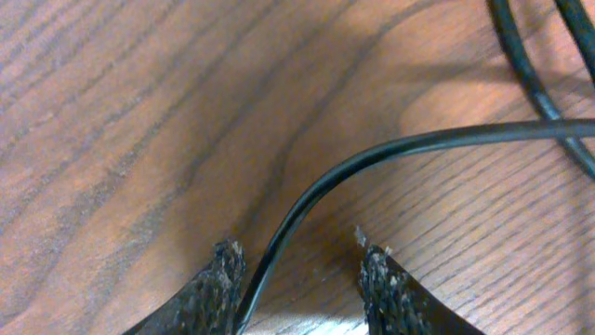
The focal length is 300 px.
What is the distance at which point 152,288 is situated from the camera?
0.101 meters

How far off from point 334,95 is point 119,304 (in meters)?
0.101

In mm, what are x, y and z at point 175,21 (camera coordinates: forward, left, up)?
(101, 40, 48)

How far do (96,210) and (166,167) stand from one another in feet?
0.093

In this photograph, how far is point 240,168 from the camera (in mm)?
100

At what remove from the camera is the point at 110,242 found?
0.101 meters

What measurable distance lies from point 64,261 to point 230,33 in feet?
0.312

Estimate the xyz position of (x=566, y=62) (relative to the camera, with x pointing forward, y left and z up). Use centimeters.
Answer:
(9.7, -8.8, 3.3)

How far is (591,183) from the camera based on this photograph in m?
0.097

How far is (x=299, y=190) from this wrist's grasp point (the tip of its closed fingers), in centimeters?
2.7

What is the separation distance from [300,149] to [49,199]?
87 mm

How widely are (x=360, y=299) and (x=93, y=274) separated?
90 mm

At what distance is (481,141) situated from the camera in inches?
3.80

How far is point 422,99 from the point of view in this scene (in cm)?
9.8

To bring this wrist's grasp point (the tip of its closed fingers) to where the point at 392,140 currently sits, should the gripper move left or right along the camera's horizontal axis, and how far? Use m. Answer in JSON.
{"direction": "right", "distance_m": 0.032}

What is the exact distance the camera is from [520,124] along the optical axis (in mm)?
97

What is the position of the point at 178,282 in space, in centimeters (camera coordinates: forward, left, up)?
(10.0, 3.9, -3.9)

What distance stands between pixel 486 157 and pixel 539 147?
1.7 centimetres

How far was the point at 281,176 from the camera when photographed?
0.099 m

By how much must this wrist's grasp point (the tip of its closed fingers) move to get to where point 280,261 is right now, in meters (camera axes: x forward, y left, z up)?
(0.004, 0.005, 0.003)

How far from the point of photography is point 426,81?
3.87 inches
